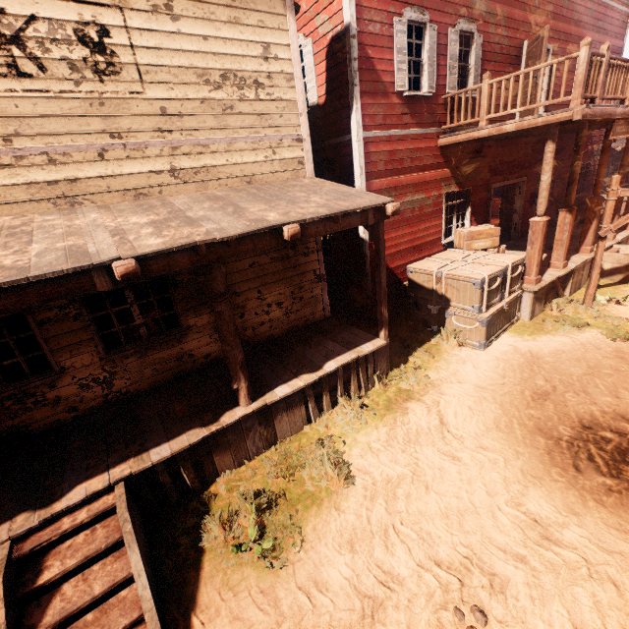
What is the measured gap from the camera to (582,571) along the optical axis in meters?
3.37

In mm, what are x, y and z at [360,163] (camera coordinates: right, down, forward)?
(1080, -3566, 7434)

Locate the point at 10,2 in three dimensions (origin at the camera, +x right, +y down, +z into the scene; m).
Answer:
(-3.69, -3.78, 3.81)

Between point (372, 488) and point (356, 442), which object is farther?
point (356, 442)

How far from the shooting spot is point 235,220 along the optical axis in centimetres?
418

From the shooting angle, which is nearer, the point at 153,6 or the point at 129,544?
the point at 129,544

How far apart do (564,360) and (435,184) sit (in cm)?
566

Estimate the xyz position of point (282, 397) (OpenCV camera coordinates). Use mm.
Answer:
(-532, 1384, 5242)

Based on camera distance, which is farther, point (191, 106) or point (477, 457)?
point (191, 106)

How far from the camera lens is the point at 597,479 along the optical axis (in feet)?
14.1

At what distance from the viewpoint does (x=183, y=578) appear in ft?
12.5

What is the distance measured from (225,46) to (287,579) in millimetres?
7748

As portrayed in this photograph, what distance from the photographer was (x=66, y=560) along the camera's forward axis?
3512mm

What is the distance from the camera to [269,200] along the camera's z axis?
4992 millimetres

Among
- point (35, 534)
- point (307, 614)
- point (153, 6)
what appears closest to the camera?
point (307, 614)

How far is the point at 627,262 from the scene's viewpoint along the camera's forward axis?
31.7 feet

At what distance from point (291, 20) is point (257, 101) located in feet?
5.11

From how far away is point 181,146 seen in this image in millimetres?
5203

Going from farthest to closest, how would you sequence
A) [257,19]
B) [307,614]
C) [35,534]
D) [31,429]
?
[257,19], [31,429], [35,534], [307,614]

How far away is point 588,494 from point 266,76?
8154 millimetres

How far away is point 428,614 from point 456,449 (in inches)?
90.8

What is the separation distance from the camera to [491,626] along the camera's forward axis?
3.07 m

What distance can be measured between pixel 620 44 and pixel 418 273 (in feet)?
52.2
